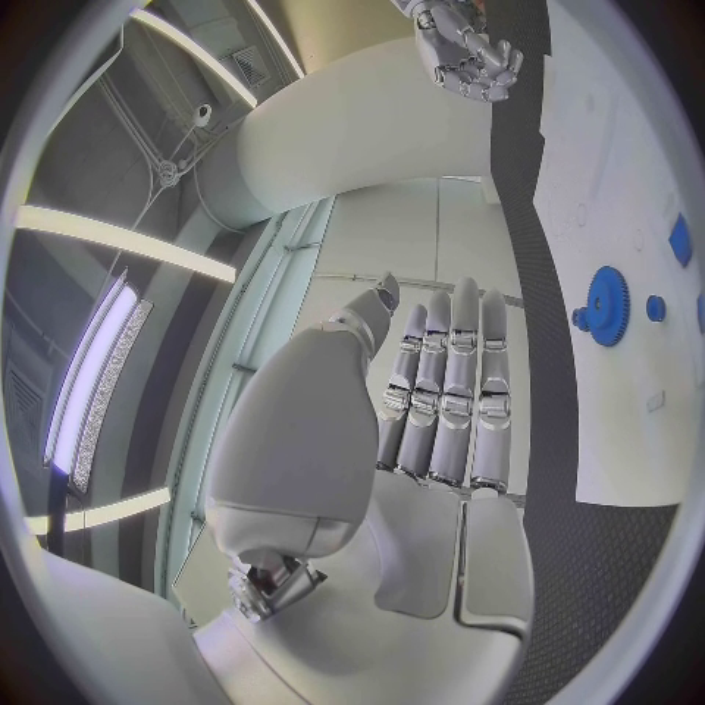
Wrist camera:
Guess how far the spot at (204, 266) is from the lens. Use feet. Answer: 3.5 ft.
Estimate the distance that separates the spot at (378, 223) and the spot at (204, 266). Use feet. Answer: 4.2 ft.
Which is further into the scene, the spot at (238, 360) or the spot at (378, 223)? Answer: The spot at (238, 360).
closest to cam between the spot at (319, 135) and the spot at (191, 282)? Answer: The spot at (319, 135).
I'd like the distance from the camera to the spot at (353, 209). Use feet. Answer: 5.0 ft.
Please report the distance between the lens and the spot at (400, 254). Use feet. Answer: 4.2 ft.
